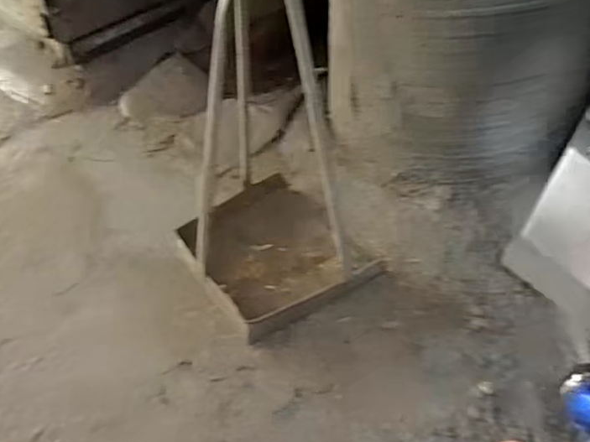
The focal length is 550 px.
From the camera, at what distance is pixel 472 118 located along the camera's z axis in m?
0.932

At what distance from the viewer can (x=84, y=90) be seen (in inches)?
54.92

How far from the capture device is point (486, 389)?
2.729ft

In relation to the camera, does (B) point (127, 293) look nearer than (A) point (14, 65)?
Yes

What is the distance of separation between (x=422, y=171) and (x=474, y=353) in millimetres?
338

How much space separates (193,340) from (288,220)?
30.4 centimetres

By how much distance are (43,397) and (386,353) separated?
53.2 cm

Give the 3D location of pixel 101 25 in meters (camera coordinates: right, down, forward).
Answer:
(-0.506, -0.513, 1.380)

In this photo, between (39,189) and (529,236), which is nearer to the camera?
(529,236)

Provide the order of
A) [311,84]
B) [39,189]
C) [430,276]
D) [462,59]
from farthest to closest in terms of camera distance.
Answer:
[39,189], [430,276], [462,59], [311,84]

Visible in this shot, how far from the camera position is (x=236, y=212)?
40.91 inches

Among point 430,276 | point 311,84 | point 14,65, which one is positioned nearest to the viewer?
point 311,84

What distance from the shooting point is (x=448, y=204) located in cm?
101.2

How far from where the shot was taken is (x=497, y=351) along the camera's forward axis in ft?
2.866

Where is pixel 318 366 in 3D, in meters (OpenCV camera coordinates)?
(0.033, 0.218, 0.846)

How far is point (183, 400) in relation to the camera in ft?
2.685

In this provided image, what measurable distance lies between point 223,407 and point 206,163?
0.355 metres

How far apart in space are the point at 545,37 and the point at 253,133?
2.002ft

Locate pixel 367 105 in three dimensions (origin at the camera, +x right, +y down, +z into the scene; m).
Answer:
(0.129, -0.212, 1.019)

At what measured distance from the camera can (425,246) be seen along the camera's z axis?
39.14 inches

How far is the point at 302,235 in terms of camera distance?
1.072 metres

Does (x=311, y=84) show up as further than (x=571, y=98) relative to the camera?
No

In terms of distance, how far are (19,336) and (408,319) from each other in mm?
646
